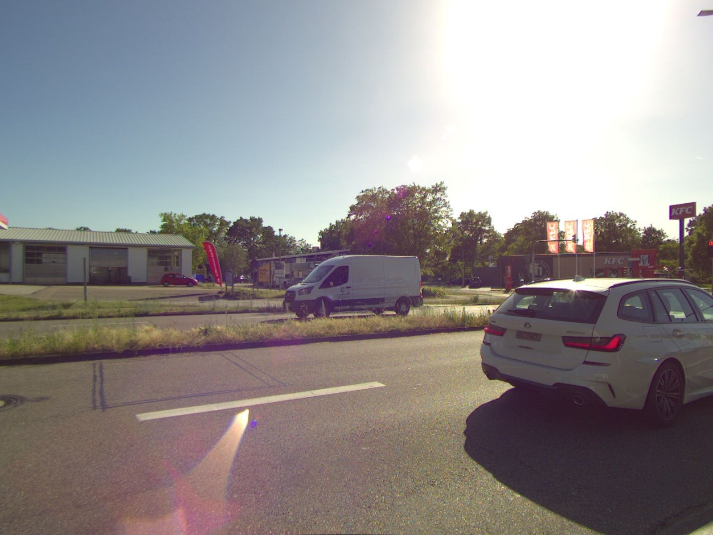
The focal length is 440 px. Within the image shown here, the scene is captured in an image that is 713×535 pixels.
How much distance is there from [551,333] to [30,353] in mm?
7486

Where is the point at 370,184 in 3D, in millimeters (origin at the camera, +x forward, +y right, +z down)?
(31230, 1032, -5651)

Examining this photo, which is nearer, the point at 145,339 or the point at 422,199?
the point at 145,339

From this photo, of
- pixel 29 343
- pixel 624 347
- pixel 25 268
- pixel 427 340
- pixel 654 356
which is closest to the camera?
pixel 624 347

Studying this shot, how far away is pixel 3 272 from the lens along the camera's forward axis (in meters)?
44.9

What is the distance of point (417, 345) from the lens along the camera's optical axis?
8.69 metres

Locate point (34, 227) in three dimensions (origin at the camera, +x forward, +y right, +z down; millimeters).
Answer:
(52860, -39358, -4719)

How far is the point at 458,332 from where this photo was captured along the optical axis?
427 inches

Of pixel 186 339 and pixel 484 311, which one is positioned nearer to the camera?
pixel 484 311

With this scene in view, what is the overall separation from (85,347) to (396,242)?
24.3m

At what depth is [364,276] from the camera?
17644 mm

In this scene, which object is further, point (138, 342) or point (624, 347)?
point (138, 342)

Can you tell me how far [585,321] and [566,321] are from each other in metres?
0.17

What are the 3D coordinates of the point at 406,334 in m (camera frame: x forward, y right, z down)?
(10.35, 1.18, 1.51)

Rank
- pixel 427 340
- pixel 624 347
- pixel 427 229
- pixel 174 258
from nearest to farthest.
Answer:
pixel 624 347
pixel 427 340
pixel 427 229
pixel 174 258

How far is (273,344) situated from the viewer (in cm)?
871

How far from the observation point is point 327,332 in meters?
9.73

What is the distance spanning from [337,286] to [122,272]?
157 ft

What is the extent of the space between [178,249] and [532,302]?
181 ft

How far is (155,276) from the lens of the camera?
173 ft

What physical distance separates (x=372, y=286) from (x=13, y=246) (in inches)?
1814

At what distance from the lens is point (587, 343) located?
13.8 ft

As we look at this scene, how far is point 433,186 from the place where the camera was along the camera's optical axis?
3394 centimetres
